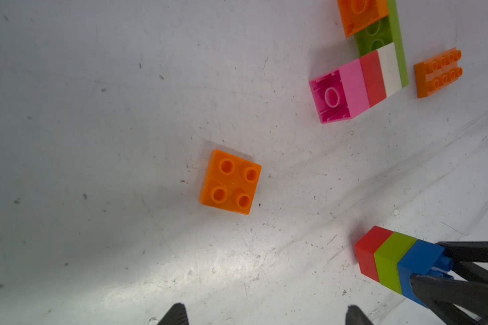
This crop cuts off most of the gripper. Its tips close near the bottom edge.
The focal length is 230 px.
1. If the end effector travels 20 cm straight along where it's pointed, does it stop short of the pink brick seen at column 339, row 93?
No.
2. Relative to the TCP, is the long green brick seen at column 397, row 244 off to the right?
Yes.
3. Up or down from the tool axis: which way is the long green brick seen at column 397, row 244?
Go down.
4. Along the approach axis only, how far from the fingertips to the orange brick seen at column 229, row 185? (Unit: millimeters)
About 61 mm.
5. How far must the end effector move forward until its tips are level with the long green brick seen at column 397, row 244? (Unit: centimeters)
That'd be 8.2 cm.
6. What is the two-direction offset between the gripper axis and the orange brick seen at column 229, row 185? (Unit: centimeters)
The gripper should go 2.4 cm left and 2.7 cm up.
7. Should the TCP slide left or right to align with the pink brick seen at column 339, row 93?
The answer is right.
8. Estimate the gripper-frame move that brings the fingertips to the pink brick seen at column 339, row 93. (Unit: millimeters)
The fingertips will meet the pink brick seen at column 339, row 93 after a gripper-frame move of 48 mm right, 72 mm up and 103 mm forward.
